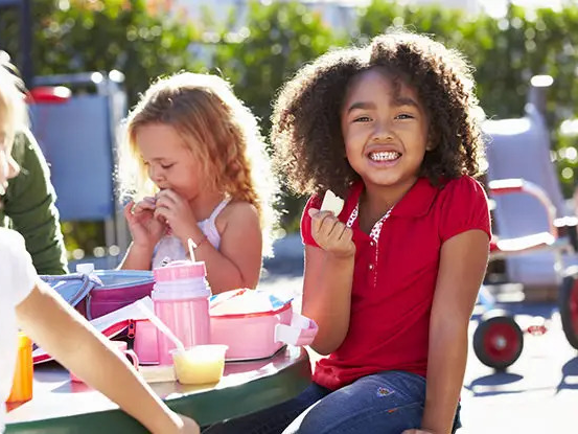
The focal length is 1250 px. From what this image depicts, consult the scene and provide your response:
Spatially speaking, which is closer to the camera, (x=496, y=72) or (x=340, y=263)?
(x=340, y=263)

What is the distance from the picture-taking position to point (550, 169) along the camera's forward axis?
854 cm

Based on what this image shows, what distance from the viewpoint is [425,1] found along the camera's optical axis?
14.9 meters

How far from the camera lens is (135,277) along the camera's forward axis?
2.65 meters

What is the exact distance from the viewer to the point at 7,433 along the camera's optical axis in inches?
73.8

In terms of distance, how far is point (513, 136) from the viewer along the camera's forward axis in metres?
8.69

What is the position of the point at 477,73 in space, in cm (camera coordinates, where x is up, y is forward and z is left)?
(136, 1193, -179)

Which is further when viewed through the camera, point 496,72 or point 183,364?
point 496,72

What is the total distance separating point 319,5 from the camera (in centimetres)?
1491

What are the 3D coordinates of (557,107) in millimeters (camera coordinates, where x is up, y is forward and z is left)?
(1046, 11964, -2561)

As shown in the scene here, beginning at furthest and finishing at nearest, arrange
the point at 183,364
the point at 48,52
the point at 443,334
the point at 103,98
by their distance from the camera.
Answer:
the point at 48,52 > the point at 103,98 > the point at 443,334 > the point at 183,364

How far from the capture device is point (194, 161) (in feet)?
10.9

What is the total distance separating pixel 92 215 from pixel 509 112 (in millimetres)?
4908

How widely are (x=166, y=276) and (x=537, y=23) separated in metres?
10.2

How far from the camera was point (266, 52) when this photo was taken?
10.9 metres

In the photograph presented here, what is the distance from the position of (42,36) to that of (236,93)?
1.69 meters

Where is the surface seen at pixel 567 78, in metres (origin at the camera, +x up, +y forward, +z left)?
(1.30, 11.81, -2.62)

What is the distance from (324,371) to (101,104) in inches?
227

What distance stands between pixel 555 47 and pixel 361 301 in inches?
377

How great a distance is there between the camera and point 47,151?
842 centimetres

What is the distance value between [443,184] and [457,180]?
0.03 metres

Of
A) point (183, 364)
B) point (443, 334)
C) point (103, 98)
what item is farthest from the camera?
point (103, 98)
